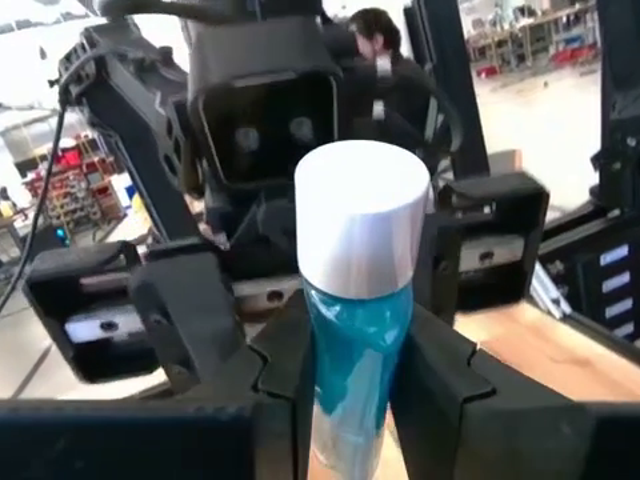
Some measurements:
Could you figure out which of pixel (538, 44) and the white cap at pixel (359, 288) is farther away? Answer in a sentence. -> Between the white cap at pixel (359, 288) and pixel (538, 44), the one that lies farther from the camera is pixel (538, 44).
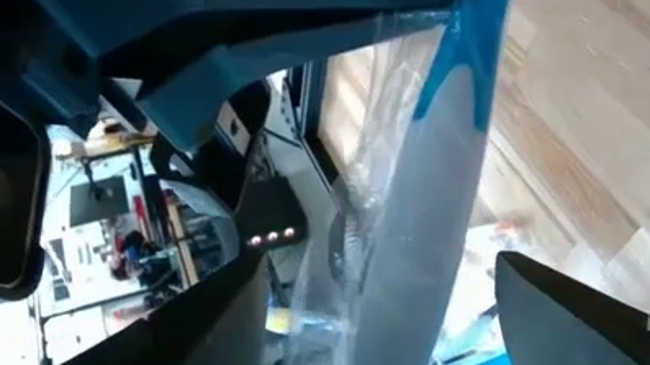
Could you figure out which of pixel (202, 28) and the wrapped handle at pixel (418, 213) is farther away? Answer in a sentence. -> Between the wrapped handle at pixel (418, 213) and pixel (202, 28), the one that lies farther from the camera is pixel (202, 28).
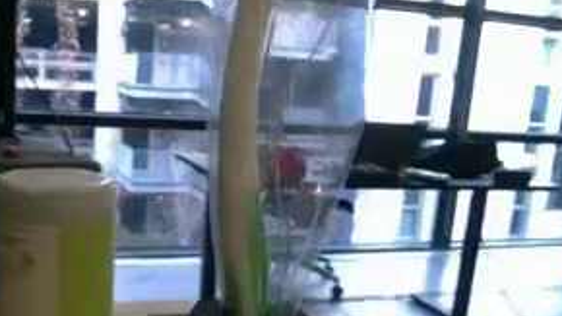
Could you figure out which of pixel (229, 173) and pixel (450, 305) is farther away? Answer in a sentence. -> Between pixel (450, 305) and pixel (229, 173), the one that lies farther from the camera is pixel (450, 305).
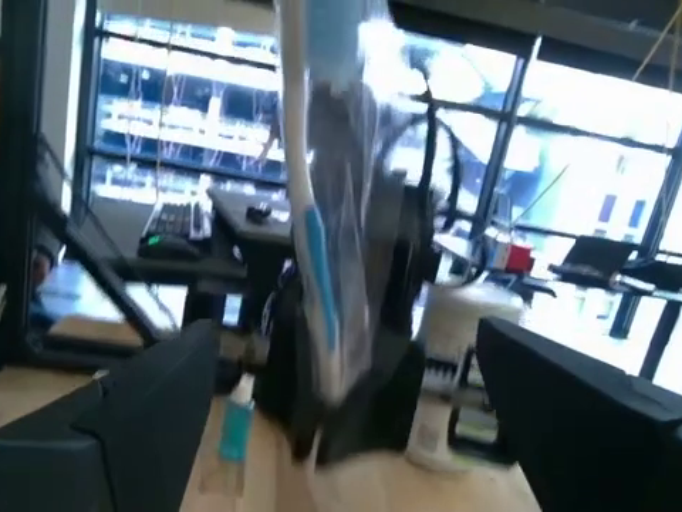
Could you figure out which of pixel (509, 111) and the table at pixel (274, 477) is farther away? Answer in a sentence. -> Between the table at pixel (274, 477) and pixel (509, 111), the one that lies farther from the camera is pixel (509, 111).
